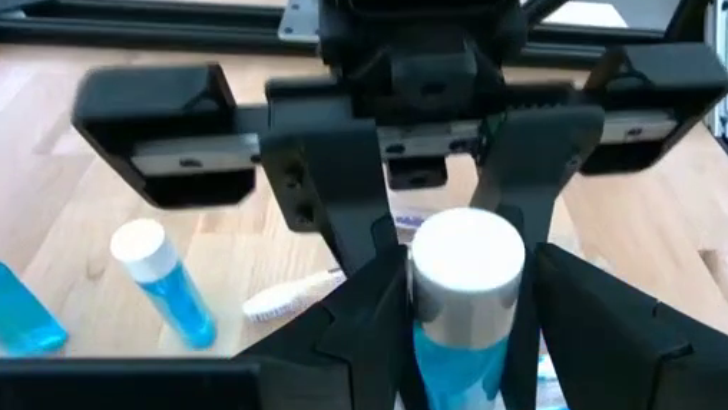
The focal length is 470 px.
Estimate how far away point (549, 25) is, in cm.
56.1
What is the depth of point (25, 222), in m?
0.312
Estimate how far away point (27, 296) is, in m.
0.233
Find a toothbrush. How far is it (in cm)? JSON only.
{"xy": [285, 297], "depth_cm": 29.1}
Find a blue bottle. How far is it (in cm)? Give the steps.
Position in the image: (142, 247)
Endpoints: (150, 298), (185, 270)
Size in the image = √((185 − 150)² + (298 − 270)²) = 45 px
Physical size ≈ 2.1 cm
Distance = focal length × physical size ÷ size in the image = 470 × 2.1 ÷ 45 = 21.9 cm
